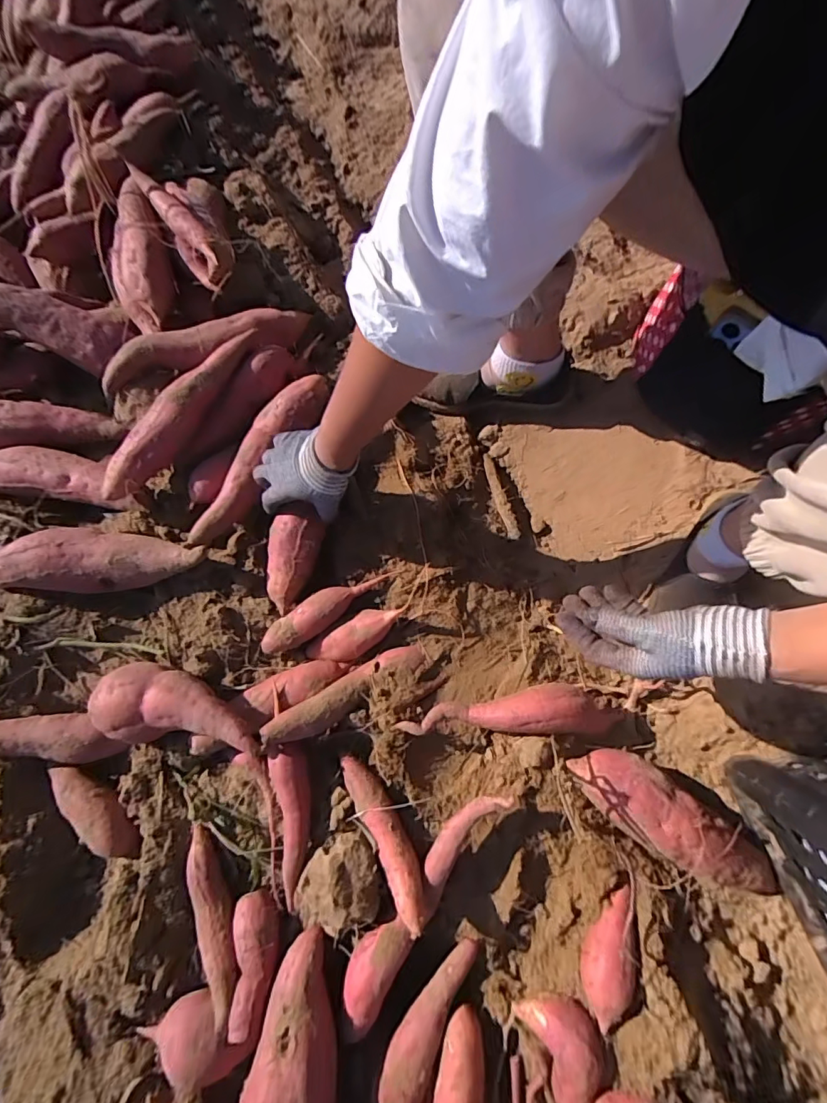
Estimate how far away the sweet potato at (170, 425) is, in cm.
61.6
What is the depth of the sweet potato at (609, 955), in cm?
49.6
